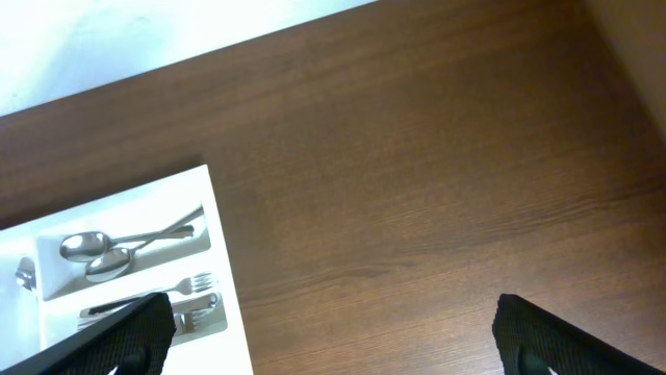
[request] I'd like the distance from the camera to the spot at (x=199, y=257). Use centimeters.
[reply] ~43.7 centimeters
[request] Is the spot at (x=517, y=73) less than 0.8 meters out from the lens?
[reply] Yes
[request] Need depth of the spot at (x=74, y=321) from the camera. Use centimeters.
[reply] ~46.3 centimeters
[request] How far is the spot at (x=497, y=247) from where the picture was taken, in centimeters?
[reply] ~44.7 centimeters
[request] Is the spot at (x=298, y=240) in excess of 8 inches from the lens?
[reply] Yes
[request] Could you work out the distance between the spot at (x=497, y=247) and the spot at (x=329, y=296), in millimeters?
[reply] ~234 millimeters
